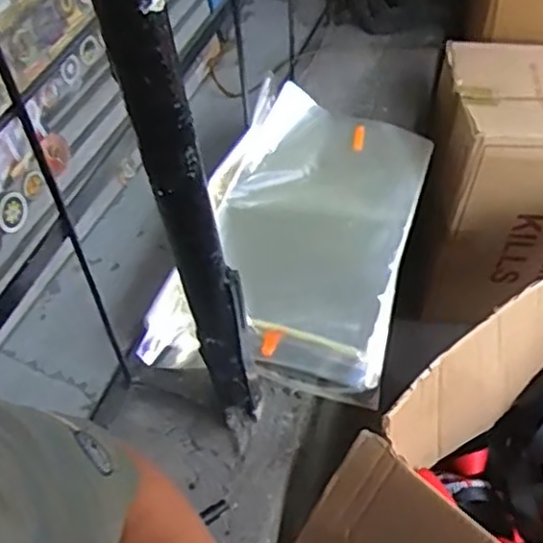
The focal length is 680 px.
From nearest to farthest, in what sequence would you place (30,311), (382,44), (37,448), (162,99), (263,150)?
1. (37,448)
2. (162,99)
3. (30,311)
4. (263,150)
5. (382,44)

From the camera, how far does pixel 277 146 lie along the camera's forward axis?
0.998 m

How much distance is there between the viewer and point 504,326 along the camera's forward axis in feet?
2.563

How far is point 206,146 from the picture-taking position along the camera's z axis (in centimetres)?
115.6

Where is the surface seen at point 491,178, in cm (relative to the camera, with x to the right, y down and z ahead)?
(32.4, -13.7, 99.8)

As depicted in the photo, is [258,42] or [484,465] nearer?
[484,465]

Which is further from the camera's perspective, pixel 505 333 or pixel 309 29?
pixel 309 29

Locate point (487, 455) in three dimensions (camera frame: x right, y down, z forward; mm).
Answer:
(276, 235, 872)

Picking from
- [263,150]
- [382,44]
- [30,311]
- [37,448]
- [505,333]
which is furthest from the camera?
[382,44]

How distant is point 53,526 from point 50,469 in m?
0.030

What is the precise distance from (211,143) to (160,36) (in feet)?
2.467

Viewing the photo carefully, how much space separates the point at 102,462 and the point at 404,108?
91.1 centimetres

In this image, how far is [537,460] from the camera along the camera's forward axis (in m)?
0.821

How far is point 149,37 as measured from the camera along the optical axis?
1.314ft

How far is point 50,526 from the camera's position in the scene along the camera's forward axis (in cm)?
26.2

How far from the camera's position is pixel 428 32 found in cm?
124.8

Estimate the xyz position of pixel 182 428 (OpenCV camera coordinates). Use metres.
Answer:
(-0.103, 0.180, 0.782)

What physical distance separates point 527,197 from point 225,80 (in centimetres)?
57.7

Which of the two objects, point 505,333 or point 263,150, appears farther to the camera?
point 263,150

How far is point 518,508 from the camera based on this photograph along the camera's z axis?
2.610 feet

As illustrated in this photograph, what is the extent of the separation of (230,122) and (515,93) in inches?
18.08

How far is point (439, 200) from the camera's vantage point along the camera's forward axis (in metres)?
1.068

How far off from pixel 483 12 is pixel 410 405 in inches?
27.63
